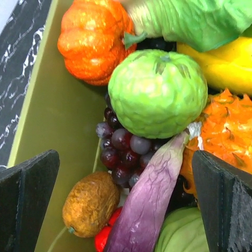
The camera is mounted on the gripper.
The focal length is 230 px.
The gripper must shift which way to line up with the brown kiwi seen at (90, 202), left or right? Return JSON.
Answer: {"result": "left"}
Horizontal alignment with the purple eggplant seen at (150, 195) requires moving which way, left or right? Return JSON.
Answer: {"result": "right"}
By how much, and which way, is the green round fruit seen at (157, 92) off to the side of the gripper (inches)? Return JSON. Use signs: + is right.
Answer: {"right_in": 0.9}
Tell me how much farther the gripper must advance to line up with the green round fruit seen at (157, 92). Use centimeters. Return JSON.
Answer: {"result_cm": 2.9}
